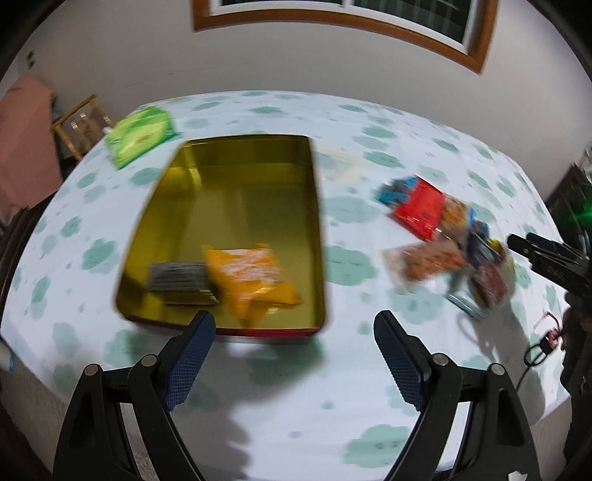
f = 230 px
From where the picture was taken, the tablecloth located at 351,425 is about 144 mm away.
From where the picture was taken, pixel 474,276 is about 193 mm away.
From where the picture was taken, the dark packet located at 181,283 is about 167 mm away.
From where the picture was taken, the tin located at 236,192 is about 272 mm away.
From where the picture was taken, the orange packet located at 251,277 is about 177 mm away.
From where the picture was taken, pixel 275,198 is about 269 mm away.
